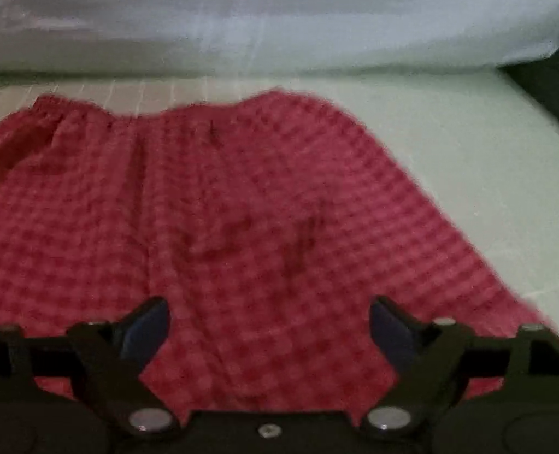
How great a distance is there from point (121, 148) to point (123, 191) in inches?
2.17

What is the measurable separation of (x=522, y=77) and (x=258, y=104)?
1.649 feet

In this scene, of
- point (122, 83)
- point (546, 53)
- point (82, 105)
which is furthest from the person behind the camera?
point (546, 53)

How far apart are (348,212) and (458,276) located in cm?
10.0

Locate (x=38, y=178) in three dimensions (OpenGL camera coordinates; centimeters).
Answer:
(-20.8, 3.8, -30.1)

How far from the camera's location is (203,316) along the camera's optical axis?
23.9 centimetres

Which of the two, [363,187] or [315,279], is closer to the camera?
[315,279]

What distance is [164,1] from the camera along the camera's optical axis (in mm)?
379

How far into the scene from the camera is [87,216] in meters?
0.276

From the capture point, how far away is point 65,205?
0.929ft

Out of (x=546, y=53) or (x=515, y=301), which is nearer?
(x=515, y=301)

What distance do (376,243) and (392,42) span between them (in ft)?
1.026

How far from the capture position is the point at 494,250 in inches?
12.28

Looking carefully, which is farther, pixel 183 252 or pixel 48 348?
pixel 183 252

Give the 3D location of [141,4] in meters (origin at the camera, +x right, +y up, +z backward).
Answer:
(-0.153, 0.245, -0.377)

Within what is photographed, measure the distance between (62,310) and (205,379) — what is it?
102mm

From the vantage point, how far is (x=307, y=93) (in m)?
0.465

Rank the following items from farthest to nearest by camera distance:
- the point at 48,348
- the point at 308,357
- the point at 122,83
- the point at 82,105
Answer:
the point at 122,83 → the point at 82,105 → the point at 308,357 → the point at 48,348

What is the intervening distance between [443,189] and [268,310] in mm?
219

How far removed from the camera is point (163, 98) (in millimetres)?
425

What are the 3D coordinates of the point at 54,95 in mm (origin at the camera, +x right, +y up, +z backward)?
(-242, 138, -368)

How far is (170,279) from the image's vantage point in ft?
0.819

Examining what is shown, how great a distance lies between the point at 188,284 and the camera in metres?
0.252
